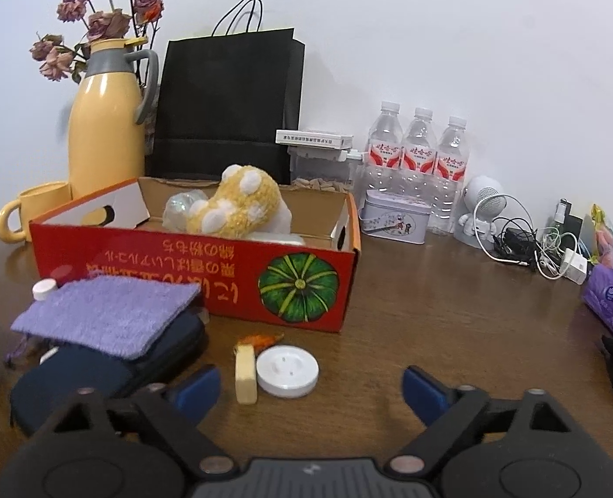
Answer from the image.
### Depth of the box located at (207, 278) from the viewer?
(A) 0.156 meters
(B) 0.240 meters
(B) 0.240 meters

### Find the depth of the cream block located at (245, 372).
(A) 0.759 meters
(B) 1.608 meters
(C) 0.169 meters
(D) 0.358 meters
(C) 0.169 meters

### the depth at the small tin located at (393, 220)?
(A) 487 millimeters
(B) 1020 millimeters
(A) 487 millimeters

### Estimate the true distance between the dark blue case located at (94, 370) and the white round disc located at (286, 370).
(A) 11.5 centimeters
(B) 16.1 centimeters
(A) 11.5 centimeters

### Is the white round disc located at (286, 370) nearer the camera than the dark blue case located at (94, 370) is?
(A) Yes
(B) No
(B) No

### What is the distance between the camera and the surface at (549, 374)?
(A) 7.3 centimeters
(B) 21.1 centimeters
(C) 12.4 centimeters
(B) 21.1 centimeters

